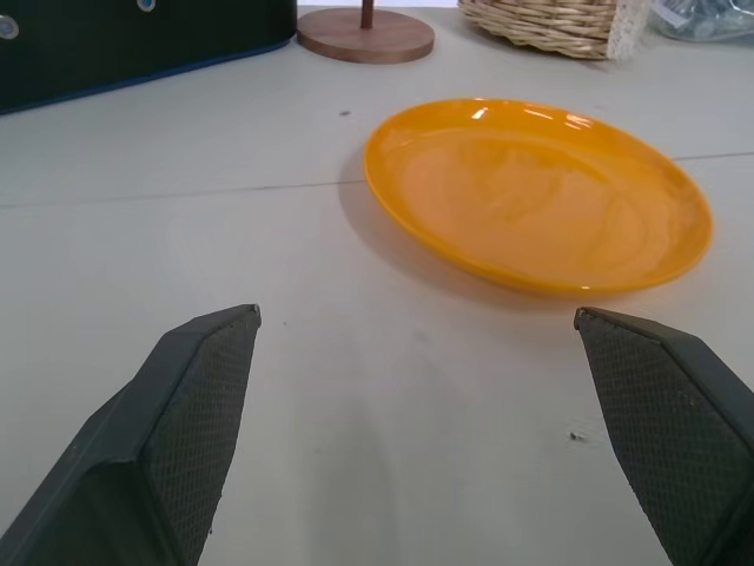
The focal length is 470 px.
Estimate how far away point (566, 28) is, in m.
0.442
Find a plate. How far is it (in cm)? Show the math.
Pixel: (537, 197)
Endpoints: (364, 161), (711, 234)
Span in the image = sqrt((711 - 364)^2 + (234 - 161)^2) = 355 px
True span: about 18.6 cm
Depth = focal length * true span / span in the image = 470 * 18.6 / 355 = 24.6 cm
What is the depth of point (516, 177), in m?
0.283
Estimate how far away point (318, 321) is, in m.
0.198
